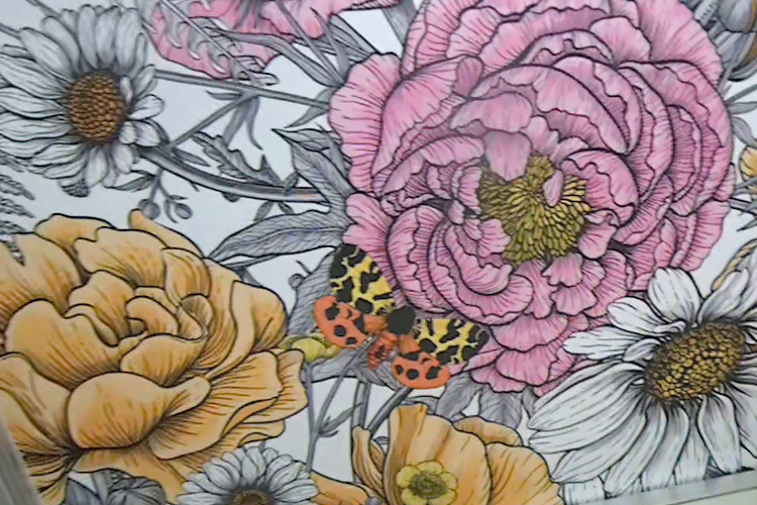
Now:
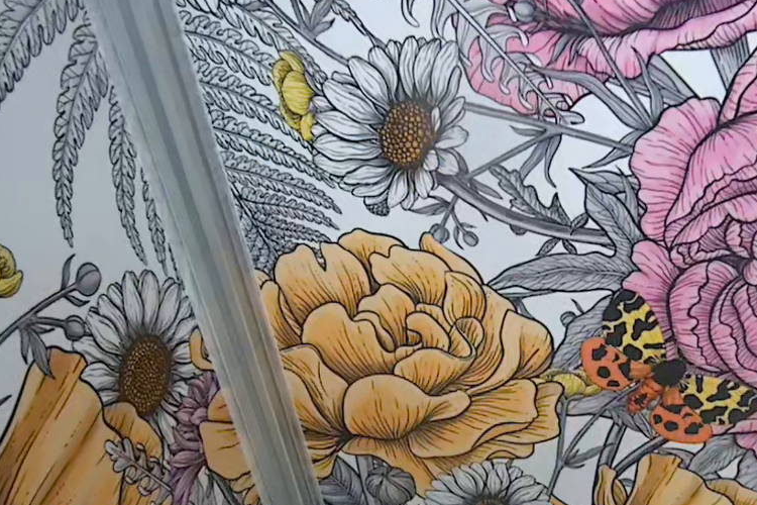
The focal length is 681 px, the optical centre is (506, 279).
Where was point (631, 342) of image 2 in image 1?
[360, 296]
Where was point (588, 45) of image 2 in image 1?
[270, 8]
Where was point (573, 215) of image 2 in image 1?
[284, 176]
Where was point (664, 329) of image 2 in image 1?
[389, 278]
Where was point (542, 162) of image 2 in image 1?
[244, 125]
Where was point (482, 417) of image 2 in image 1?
[226, 401]
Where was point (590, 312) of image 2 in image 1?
[317, 271]
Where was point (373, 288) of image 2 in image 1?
[84, 278]
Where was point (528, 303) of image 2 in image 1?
[254, 271]
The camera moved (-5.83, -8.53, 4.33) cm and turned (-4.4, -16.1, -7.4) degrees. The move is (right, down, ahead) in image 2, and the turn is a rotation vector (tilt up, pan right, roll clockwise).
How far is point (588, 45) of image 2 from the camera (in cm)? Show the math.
In image 1: (270, 8)
Lens distortion: small, but non-square pixels can throw off triangulation
Depth by eye ~ 45.5 cm
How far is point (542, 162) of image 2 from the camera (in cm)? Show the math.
In image 1: (244, 125)
Lens distortion: small, but non-square pixels can throw off triangulation
Depth by eye ~ 49.7 cm
